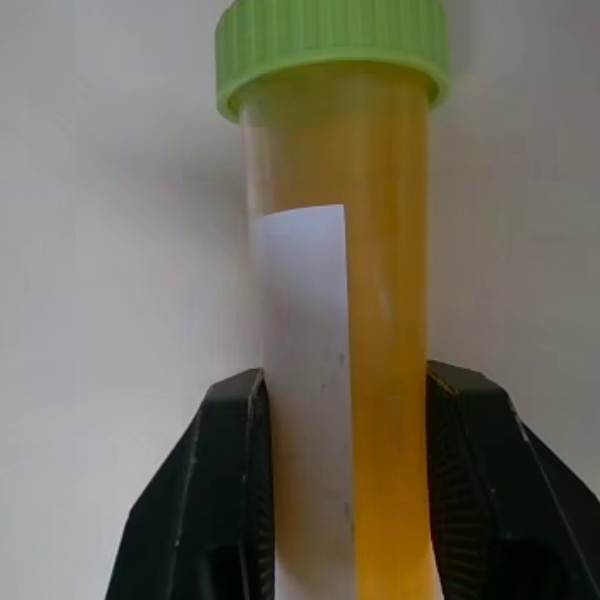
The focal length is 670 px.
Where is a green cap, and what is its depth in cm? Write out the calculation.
Location: (351, 15)
Edge pixels: (216, 50), (447, 32)
Size in the image = √((447 − 216)² + (50 − 32)²) = 232 px
Actual size ≈ 2.9 cm
Depth = focal length × actual size ÷ size in the image = 670 × 2.9 ÷ 232 = 8.4 cm
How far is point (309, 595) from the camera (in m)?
0.091
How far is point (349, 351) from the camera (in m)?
0.084
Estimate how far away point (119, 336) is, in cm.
13.3
